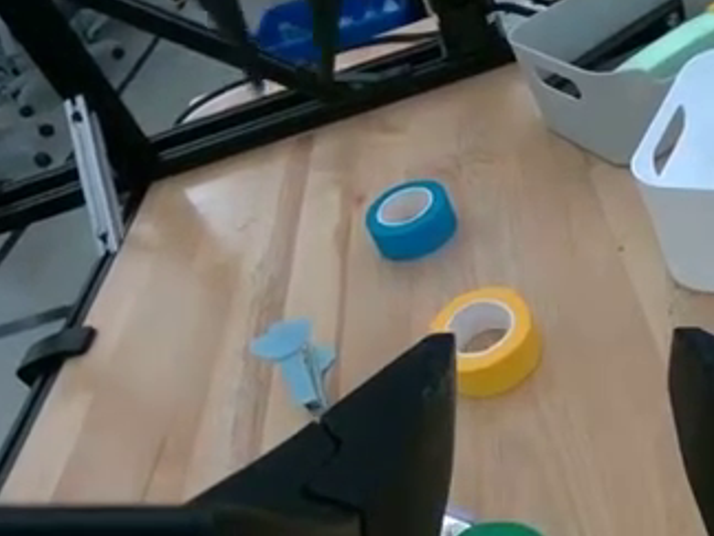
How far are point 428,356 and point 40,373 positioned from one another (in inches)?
22.08

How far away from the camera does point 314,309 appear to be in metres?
0.511

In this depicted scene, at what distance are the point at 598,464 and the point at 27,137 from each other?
12.189ft

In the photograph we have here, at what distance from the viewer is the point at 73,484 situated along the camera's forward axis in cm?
48.3

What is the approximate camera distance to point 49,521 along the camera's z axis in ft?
0.127

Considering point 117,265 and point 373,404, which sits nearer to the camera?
point 373,404

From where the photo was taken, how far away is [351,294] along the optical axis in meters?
0.506

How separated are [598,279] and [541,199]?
10.0 centimetres

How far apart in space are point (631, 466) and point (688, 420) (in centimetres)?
25.5

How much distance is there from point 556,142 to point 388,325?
0.673 ft

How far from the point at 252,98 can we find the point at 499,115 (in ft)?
1.023

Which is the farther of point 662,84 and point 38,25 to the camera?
point 38,25

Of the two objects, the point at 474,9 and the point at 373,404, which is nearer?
the point at 373,404

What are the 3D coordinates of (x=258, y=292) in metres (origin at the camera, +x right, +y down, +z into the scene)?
(-0.069, 0.017, 0.556)

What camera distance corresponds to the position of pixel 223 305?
562mm

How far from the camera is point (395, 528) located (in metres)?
0.070

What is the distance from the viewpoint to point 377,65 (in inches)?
29.03

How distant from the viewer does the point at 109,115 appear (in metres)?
0.735

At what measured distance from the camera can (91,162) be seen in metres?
0.713

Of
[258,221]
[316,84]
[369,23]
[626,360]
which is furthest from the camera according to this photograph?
[369,23]

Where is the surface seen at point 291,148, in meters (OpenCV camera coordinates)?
(-0.060, -0.117, 0.722)

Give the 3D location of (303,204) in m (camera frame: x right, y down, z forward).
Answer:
(-0.043, -0.055, 0.629)

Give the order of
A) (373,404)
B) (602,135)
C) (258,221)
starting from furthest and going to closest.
(258,221)
(602,135)
(373,404)
